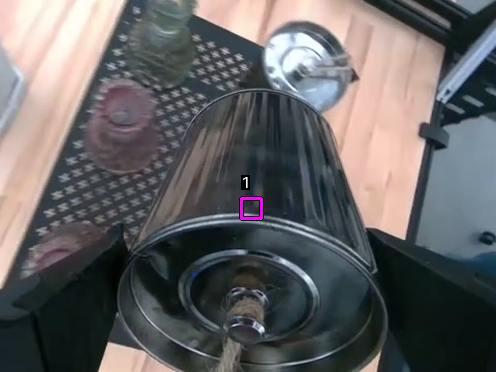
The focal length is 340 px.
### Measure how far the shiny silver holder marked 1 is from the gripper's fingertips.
0.035 m

